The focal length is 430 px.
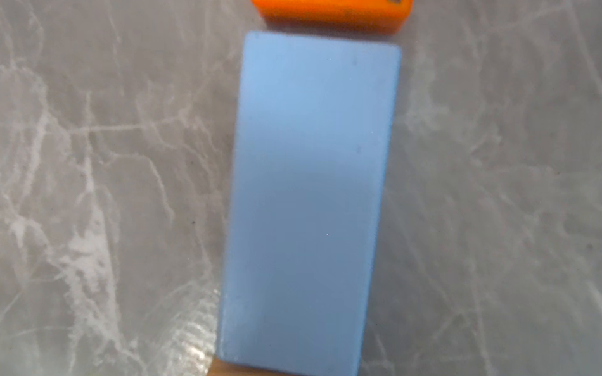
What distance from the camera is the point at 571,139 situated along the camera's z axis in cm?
8.9

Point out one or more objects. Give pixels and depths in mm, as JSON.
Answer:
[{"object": "light blue brick", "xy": [309, 209], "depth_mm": 80}]

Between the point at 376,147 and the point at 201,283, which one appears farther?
the point at 201,283

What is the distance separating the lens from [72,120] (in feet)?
0.32

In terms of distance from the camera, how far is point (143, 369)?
0.332 feet

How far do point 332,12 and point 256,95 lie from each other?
0.063 ft

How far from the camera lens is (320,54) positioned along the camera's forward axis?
0.08 m

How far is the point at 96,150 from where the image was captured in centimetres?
9.7

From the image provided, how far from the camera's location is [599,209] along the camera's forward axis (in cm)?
9.0

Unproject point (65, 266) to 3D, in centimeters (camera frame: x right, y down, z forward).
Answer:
(-5.7, 1.8, 10.0)

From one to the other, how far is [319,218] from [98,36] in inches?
2.47

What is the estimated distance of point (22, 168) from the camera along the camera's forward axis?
0.10m

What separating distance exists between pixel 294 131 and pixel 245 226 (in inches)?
0.76

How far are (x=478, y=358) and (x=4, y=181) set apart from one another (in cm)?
11.6

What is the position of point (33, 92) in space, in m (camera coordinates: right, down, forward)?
(-0.062, -0.021, 0.096)

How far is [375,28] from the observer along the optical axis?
3.35 inches
